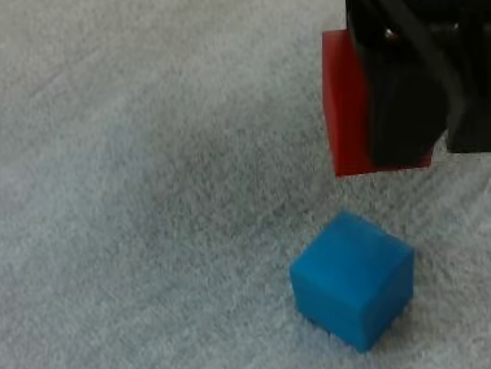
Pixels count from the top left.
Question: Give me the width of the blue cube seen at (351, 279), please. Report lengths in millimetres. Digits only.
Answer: 55

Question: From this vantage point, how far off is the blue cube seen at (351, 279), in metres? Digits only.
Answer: 0.350

